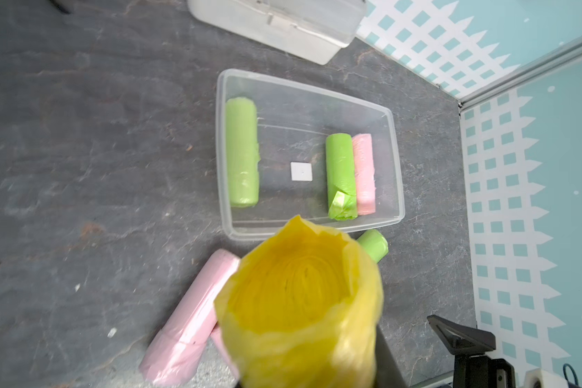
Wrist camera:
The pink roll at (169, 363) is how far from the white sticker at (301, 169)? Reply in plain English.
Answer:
About 29.3 centimeters.
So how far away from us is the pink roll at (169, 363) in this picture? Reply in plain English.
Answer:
That's 24.1 centimeters.
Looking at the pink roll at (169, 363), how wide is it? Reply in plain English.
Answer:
Close to 4.8 centimeters.
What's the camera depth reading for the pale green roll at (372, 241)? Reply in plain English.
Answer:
I'd estimate 42.5 centimeters.
